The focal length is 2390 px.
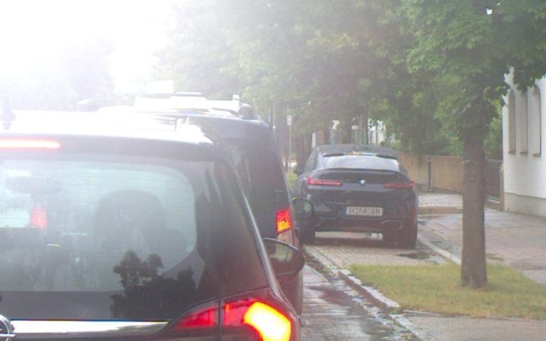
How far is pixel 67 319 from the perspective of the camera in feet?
20.5

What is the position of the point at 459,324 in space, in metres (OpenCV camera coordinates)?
(1.64, 1.35, 21.00)

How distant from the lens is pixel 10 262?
20.6 ft

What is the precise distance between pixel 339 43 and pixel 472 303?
2610 cm

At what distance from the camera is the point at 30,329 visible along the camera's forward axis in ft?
20.6

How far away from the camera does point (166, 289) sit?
6325 millimetres

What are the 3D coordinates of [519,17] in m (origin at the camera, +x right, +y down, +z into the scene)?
(2.51, -1.54, 24.36)

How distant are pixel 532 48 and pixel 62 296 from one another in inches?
703

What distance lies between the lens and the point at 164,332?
6229 mm

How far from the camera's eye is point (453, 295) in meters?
23.5

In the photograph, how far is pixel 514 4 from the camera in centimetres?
2597

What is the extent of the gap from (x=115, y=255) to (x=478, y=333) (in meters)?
13.9

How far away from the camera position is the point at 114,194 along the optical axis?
247 inches

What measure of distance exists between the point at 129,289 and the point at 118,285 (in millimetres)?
176

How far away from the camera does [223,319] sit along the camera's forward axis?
631cm

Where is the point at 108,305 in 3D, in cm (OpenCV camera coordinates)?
(-43, 35, 623)
